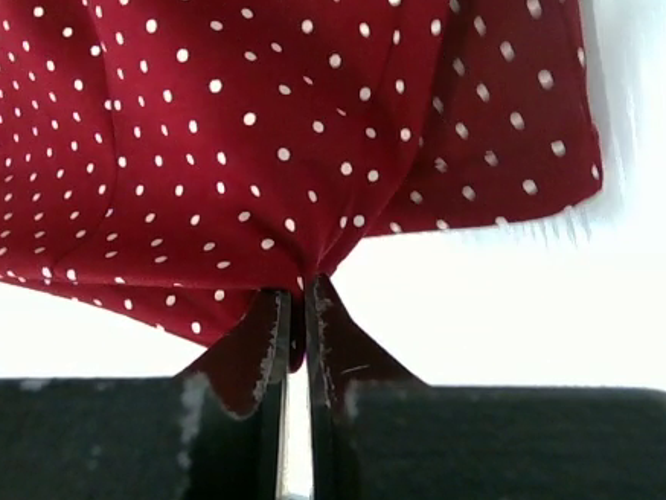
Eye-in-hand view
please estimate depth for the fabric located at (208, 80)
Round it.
7 inches

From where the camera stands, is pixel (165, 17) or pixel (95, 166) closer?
Pixel (165, 17)

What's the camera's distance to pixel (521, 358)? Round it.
8 inches

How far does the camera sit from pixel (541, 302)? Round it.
8 inches

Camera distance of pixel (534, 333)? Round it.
8 inches

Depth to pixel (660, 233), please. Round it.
7 inches

